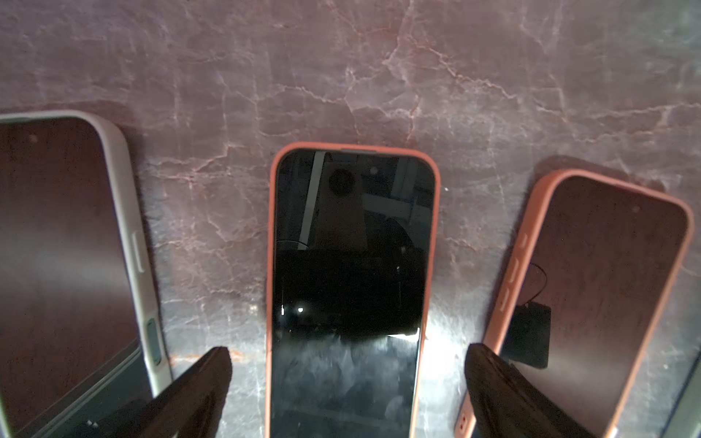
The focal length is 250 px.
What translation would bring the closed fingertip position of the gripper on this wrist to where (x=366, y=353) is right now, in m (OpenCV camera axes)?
(0.009, 0.013, 0.026)

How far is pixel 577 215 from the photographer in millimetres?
116

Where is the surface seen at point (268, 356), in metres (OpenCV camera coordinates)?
(-0.039, 0.064, 0.121)

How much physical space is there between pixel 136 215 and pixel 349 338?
0.366ft

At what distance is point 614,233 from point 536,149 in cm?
5.3

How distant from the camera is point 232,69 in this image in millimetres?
110

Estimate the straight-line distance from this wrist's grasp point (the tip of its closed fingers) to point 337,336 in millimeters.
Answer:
26

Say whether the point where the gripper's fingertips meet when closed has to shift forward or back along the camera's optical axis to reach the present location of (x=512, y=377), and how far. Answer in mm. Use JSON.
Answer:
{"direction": "back", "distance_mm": 21}

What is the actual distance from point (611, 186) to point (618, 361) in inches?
3.43

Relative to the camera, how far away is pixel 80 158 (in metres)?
0.104

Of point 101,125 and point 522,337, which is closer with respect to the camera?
point 101,125

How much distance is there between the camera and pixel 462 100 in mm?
116

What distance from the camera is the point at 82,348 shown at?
11.4cm

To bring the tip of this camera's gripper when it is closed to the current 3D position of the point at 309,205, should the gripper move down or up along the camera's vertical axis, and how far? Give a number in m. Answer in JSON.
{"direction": "up", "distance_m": 0.055}

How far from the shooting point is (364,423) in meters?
0.126

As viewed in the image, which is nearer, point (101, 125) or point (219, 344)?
point (101, 125)

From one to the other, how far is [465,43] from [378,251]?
98 mm

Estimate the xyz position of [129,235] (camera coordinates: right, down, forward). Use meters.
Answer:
(-0.094, 0.007, 0.106)

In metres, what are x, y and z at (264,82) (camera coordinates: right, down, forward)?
(-0.038, -0.057, 0.112)

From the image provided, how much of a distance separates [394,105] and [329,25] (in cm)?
4.4

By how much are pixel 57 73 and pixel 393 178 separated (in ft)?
0.507

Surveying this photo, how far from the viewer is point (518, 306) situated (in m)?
0.123

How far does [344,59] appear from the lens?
0.367 feet

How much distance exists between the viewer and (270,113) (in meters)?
0.113
